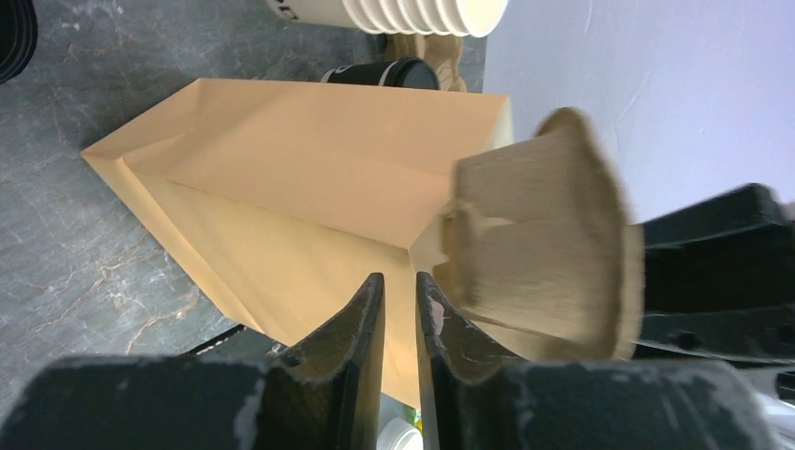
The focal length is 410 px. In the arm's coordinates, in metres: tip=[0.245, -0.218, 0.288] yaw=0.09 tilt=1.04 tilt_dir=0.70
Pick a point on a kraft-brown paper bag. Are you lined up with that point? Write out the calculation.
Kraft-brown paper bag: at (279, 177)
Spot straight below the gripper: (269, 233)
Gap right in the picture ≈ 0.014 m
Gap up in the picture ≈ 0.023 m
Picture right, in the arm's axes = (cos(yaw), sin(yaw)) = (cos(0.09), sin(0.09)) = (0.996, 0.090)
Picture up, in the arm's axes = (-sin(yaw), cos(yaw)) = (-0.090, 0.996)
Move = gap right × picture right + gap up × picture up = 0.014 × (0.996, 0.090) + 0.023 × (-0.090, 0.996) = (0.012, 0.024) m
New position = tip + move = (0.245, -0.218) + (0.012, 0.024) = (0.257, -0.194) m
Distance to move = √(0.012² + 0.024²) = 0.027 m
Lined up (within 0.02 m)? 0.027 ≥ 0.02, so no
